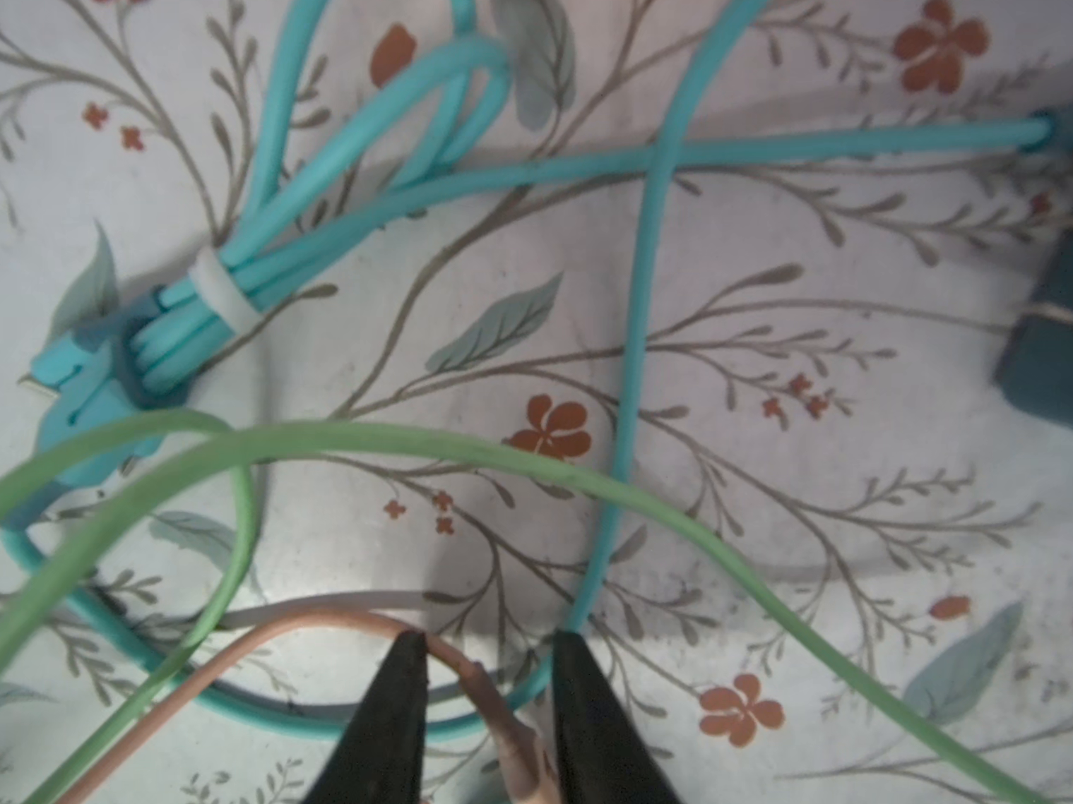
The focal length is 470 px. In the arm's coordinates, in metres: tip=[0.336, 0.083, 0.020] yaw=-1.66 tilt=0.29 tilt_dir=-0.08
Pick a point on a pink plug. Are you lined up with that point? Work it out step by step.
Pink plug: pixel (511, 733)
Going straight down, the gripper lands at: (493, 629)
Gap right in the image: about 0.004 m
Gap up in the image: about -0.013 m
Image right, in the arm's axes = (cos(yaw), sin(yaw)) = (cos(-1.66), sin(-1.66)) = (-0.089, -0.996)
Image up, in the arm's axes = (-sin(yaw), cos(yaw)) = (0.996, -0.089)
Move = gap right * image right + gap up * image up = 0.004 * (-0.089, -0.996) + (-0.013) * (0.996, -0.089) = (-0.013, -0.003) m
Target = tip + move = (0.336, 0.083) + (-0.013, -0.003) = (0.323, 0.080) m
Length of the move = sqrt((-0.013)^2 + (-0.003)^2) = 0.013 m
Lined up (within 0.02 m)? 0.013 < 0.02, so yes
